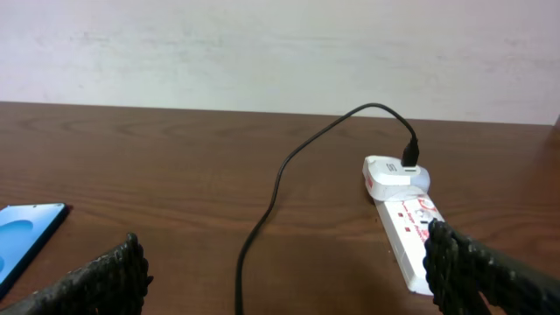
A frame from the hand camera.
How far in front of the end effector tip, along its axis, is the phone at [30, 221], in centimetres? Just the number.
18.2

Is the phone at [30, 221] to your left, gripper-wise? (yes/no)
yes

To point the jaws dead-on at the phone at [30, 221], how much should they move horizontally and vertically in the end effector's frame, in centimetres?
left 27.8, down 12.6

